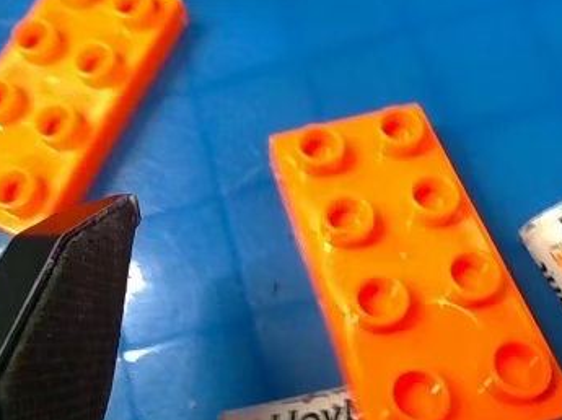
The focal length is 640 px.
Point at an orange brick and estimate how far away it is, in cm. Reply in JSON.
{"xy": [416, 280], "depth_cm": 11.0}
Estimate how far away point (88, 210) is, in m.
0.09
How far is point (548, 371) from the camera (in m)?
0.10
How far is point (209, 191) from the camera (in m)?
0.13
